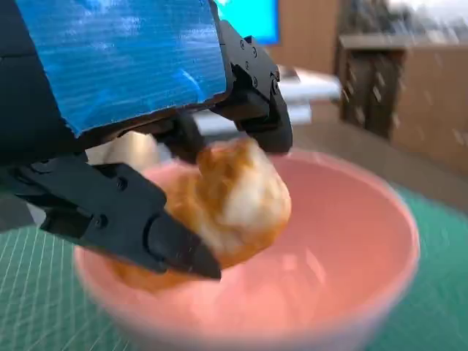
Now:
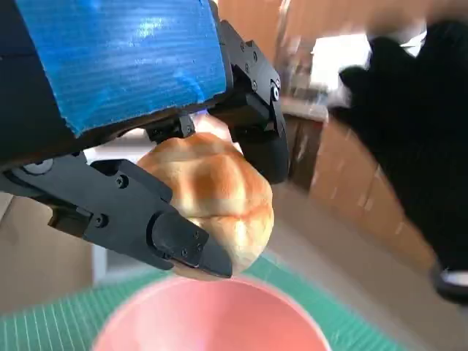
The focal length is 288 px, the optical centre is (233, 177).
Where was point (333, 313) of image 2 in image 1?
[423, 214]
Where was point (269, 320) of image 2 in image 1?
[330, 198]
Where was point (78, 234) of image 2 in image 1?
on the gripper
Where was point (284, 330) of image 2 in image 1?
[349, 206]
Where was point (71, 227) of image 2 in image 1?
on the gripper
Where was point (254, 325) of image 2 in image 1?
[311, 207]
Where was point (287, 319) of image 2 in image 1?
[353, 192]
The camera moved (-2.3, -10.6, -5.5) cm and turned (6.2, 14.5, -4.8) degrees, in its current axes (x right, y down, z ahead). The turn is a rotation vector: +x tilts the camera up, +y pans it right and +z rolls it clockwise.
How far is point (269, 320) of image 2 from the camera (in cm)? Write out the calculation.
Match in image 1: (330, 198)
Lens distortion: small
Without the rotation = (330, 198) rotated by (-6.2, -14.5, 4.8) degrees = (251, 233)
Shift in y = 233 − 320 = -87 px
Pixels from centre = 233 − 177 = 56 px
Depth = (focal length × move down − pixels from centre × move ahead) / shift = (288 × (-10.6) − 56 × (-5.5)) / (-87) = (-3052.8 − (-308)) / (-87) = -2744.8 / (-87) = 31.5 cm
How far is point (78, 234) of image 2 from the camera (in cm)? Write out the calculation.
Match in image 1: it moves with the camera, so can't triangulate
Depth by eye ≈ 7.4 cm
